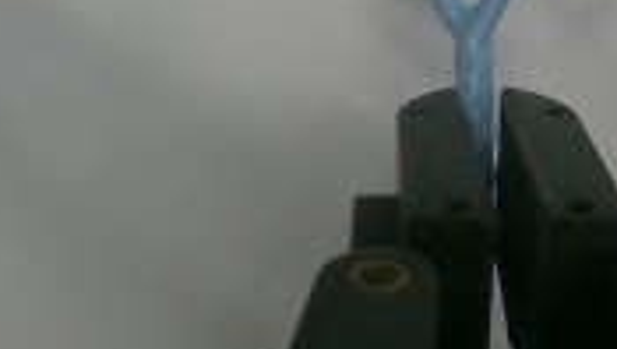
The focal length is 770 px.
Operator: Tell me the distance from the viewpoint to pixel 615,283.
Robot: 0.071m.
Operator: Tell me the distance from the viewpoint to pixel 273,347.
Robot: 0.147m.
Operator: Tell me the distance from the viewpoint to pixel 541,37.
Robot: 0.132m.
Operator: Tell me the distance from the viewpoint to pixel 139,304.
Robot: 0.154m.
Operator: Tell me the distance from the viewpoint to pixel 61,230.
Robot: 0.157m.
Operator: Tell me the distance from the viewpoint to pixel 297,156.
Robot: 0.144m.
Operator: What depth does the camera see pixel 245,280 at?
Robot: 0.148m.
